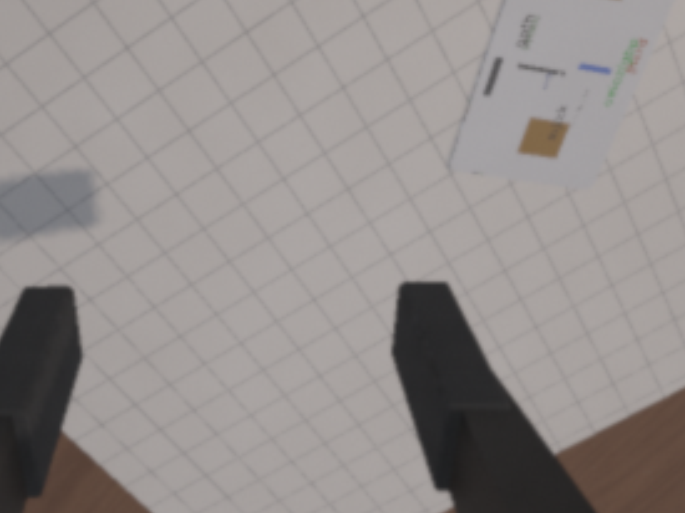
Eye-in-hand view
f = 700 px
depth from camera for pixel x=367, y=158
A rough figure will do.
approximately 23 cm
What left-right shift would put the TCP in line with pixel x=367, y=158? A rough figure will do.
right: 4 cm
